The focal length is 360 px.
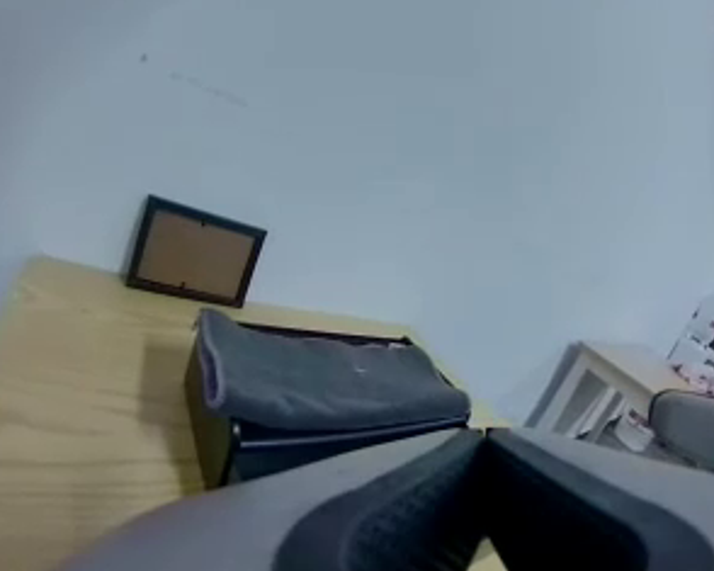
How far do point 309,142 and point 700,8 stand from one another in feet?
4.10

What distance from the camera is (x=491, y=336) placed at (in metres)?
0.86

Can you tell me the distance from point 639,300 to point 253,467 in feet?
5.42

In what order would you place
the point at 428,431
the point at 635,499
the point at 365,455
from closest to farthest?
the point at 635,499 → the point at 365,455 → the point at 428,431

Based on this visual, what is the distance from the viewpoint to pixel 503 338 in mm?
893

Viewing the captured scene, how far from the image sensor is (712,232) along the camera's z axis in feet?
4.91

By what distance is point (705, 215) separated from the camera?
4.276ft

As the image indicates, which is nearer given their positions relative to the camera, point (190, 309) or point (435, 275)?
point (190, 309)

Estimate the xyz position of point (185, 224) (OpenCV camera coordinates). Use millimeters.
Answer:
(-211, -69, 453)

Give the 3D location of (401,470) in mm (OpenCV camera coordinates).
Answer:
(9, 46, 88)

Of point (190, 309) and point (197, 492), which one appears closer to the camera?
point (197, 492)

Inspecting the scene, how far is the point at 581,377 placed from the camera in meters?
1.11

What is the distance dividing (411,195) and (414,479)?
527 millimetres

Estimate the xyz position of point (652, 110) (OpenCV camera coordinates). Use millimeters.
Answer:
(795, -490, 722)

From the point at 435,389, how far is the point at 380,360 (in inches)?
2.55

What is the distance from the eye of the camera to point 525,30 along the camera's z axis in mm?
484

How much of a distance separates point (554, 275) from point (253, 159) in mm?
778

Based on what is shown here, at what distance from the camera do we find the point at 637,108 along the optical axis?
692 mm

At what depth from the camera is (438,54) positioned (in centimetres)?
46.4

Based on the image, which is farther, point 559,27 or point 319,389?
point 559,27

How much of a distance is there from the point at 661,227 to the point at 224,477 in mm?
1543

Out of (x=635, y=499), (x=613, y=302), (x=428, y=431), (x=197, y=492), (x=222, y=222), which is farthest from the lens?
(x=613, y=302)

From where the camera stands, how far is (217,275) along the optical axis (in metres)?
0.49
